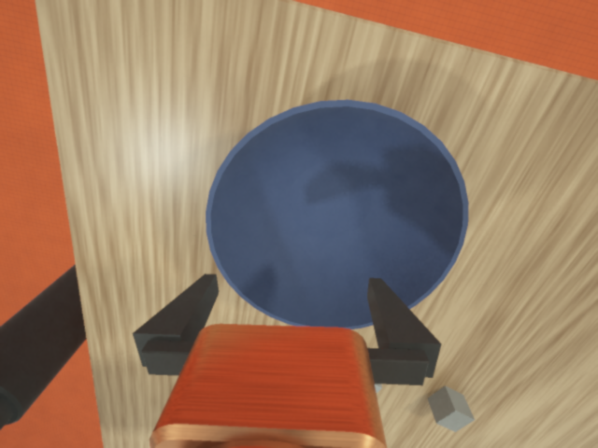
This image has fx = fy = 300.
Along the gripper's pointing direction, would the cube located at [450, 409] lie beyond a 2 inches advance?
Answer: Yes
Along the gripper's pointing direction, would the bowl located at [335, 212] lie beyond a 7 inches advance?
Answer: No
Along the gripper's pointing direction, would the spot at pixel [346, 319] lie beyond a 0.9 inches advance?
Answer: Yes
